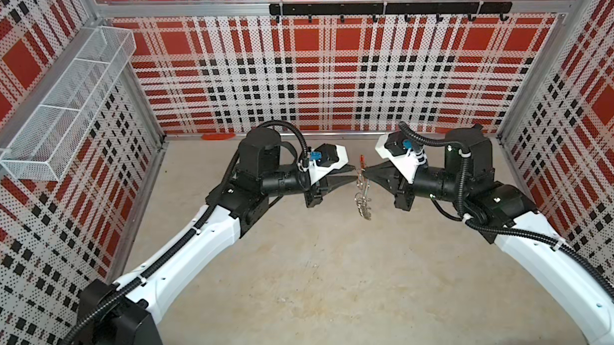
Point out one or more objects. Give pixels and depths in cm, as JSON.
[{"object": "white wire mesh basket", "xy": [49, 141], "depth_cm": 71.0}, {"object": "black hook rail", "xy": [375, 10], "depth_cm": 91.1}]
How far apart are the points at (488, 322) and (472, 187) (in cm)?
46.9
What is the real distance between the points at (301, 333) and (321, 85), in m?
0.721
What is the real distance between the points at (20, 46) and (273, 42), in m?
0.568
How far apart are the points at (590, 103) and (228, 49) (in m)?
0.953
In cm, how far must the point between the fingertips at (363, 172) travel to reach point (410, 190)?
10.5
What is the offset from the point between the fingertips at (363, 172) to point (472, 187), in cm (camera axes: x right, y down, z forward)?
14.9, 2.3, -14.4
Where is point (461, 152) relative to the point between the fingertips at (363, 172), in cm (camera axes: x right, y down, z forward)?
12.4, -3.0, -16.6
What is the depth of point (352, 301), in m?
0.883
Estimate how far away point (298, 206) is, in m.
0.696
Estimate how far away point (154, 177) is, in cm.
115.7
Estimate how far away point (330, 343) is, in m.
0.824
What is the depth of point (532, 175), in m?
1.138
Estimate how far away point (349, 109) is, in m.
1.253
